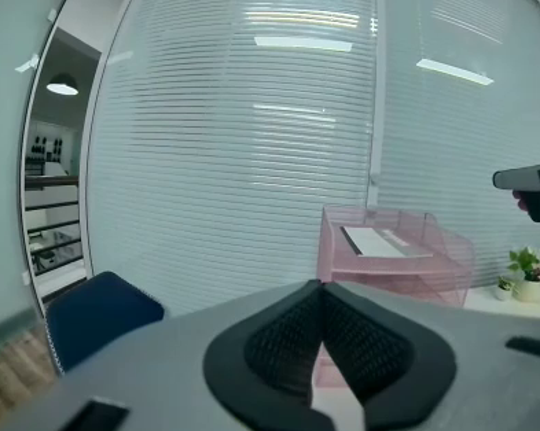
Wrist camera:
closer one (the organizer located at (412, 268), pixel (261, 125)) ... The organizer located at (412, 268)
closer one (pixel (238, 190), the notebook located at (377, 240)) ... The notebook located at (377, 240)
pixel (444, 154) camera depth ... 495 millimeters
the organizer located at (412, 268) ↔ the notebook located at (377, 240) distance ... 137 millimeters
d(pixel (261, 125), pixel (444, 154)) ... 607 millimeters
